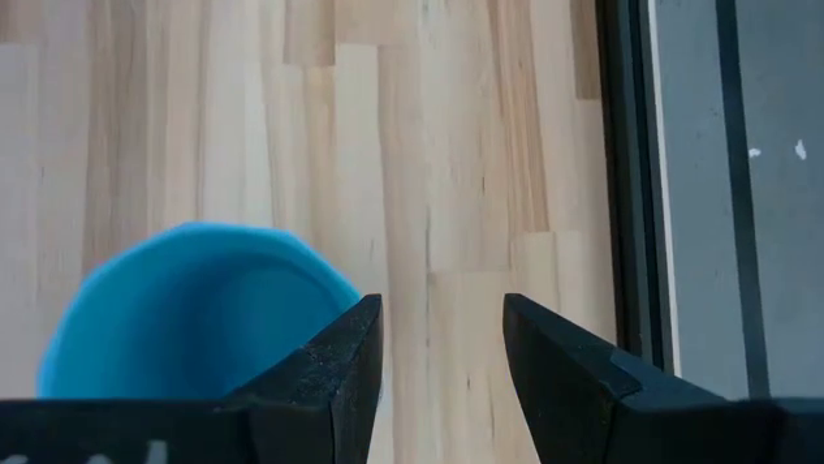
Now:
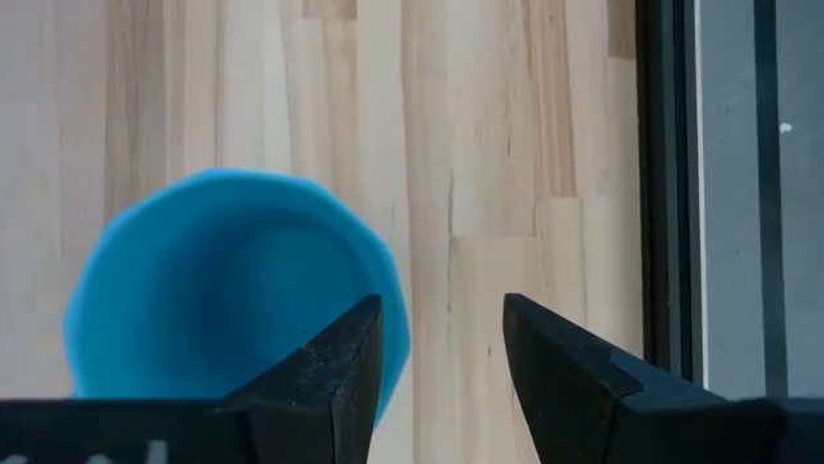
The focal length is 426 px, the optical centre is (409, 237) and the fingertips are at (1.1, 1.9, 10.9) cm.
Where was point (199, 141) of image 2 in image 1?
[180, 184]
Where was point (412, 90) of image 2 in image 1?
[388, 132]
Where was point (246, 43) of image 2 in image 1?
[228, 89]
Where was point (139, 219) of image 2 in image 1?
[117, 274]
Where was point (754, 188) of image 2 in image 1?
[728, 209]
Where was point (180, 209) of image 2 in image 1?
[157, 260]
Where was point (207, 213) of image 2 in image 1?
[185, 261]
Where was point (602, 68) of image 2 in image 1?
[570, 109]
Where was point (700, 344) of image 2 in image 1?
[673, 366]
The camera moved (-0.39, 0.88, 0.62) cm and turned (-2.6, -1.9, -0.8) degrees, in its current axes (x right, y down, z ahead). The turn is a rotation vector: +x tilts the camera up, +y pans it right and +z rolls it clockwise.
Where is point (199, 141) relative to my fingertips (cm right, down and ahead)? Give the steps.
Match in image 1: (180, 184)
Lens distortion: small
Without the rotation = (180, 184) rotated by (2.6, 1.9, 0.8) degrees = (197, 162)
Parallax in y = 162 - 141 = 21 px
Pixels from centre = 162 - 237 = -75 px
Depth = (focal length * move down - pixels from centre * move ahead) / parallax = (426 * 0.88 - (-75) * 0.62) / 21 = (374.88 - (-46.5)) / 21 = 421.38 / 21 = 20.1 cm
Right of the camera = (x - centre x) * depth / focal length = (199 - 409) * 20.1 / 426 = -9.9 cm
Down from the camera = (y - centre y) * depth / focal length = (141 - 237) * 20.1 / 426 = -4.5 cm
Offset = (right, down, depth) - fingertips = (-9.9, -4.5, 20.1) - (1.1, 1.9, 10.9) = (-11.0, -6.4, 9.2) cm
Between the fingers? no
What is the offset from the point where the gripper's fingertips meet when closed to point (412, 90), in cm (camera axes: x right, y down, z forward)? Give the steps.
Match in image 1: (388, 132)
Lens distortion: small
Without the rotation = (388, 132) rotated by (2.6, 1.9, 0.8) degrees = (404, 111)
Parallax in y = 111 - 90 = 21 px
Pixels from centre = 111 - 237 = -126 px
Depth = (focal length * move down - pixels from centre * move ahead) / parallax = (426 * 0.88 - (-126) * 0.62) / 21 = (374.88 - (-78.12)) / 21 = 453 / 21 = 21.6 cm
Right of the camera = (x - centre x) * depth / focal length = (412 - 409) * 21.6 / 426 = 0.2 cm
Down from the camera = (y - centre y) * depth / focal length = (90 - 237) * 21.6 / 426 = -7.5 cm
Offset = (right, down, depth) - fingertips = (0.2, -7.5, 21.6) - (1.1, 1.9, 10.9) = (-0.9, -9.4, 10.7) cm
Between the fingers? no
